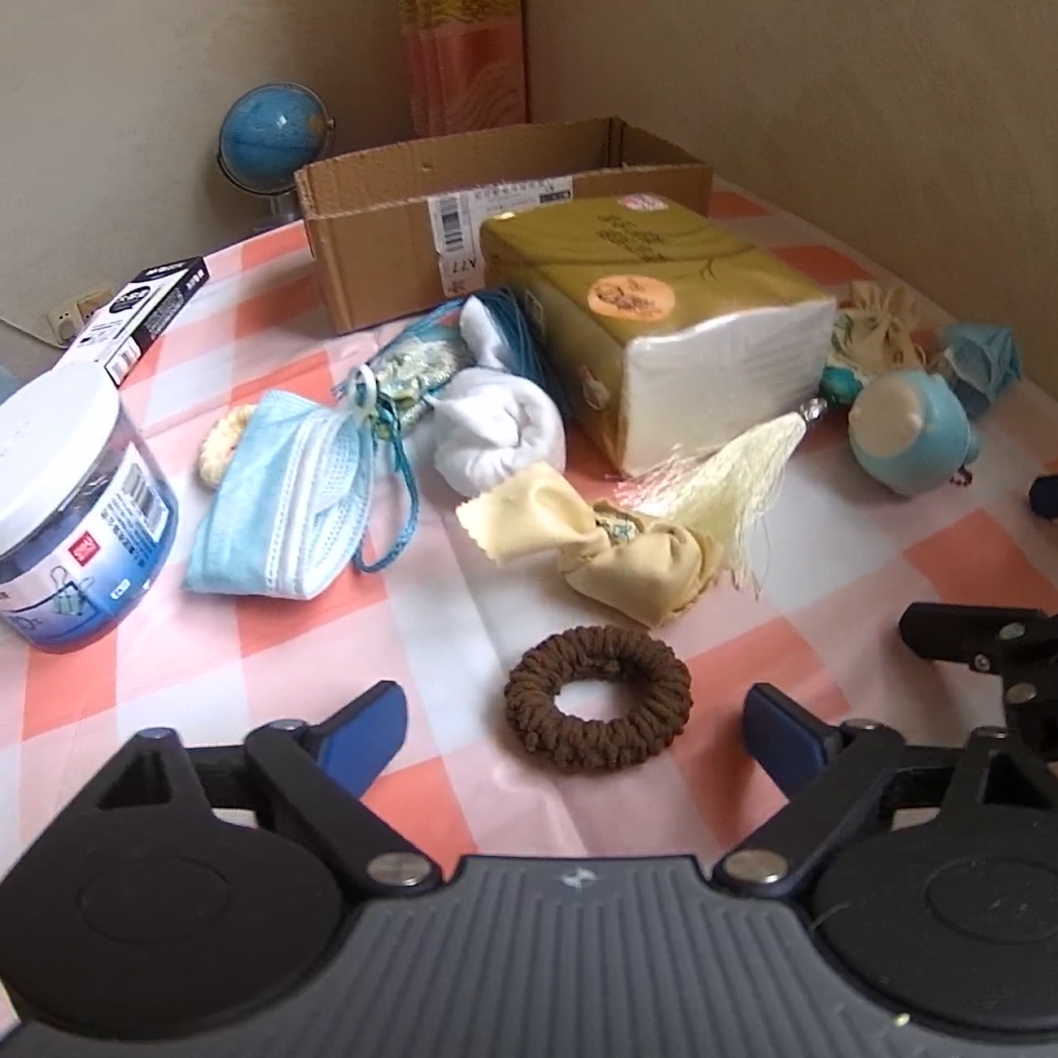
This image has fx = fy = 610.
If a box is put right beside the plastic jar near (x=66, y=534) on its right-hand side in the picture, is it horizontally closer to the tissue pack near (x=676, y=336) than the plastic jar near (x=66, y=534) is?
Answer:
yes
Counting the tissue pack near (x=676, y=336) and the plastic jar near (x=66, y=534), how many lie further left in the image than the plastic jar near (x=66, y=534): one or none?
Answer:
none
If I poke the globe near (x=274, y=130) on its left side, will it slide toward the centre of the photo?
Answer:
yes
If the hand sits mid-frame, which side of it, right or left, has less room to spare because of the globe near (x=274, y=130)?
Answer:
left
